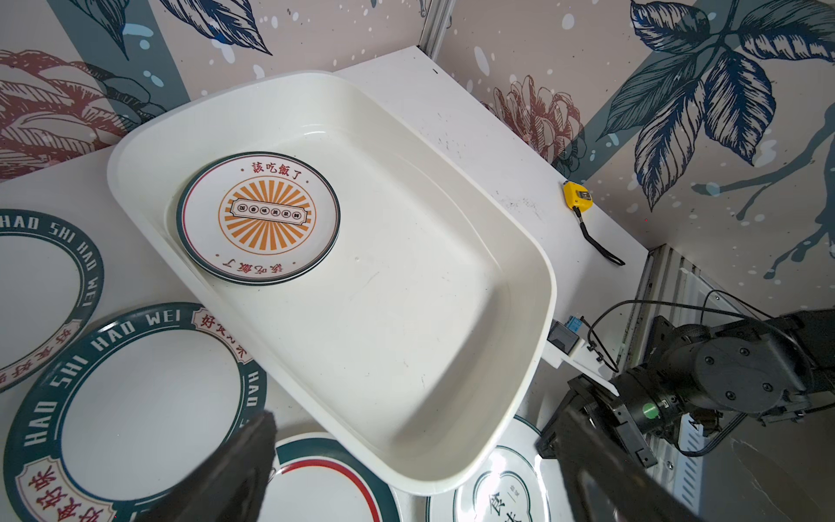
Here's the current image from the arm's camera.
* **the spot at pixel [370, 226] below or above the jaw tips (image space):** Above.
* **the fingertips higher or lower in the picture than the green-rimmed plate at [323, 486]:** Higher.
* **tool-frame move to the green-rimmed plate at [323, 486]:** Left 0.088 m, down 0.225 m, forward 0.095 m.
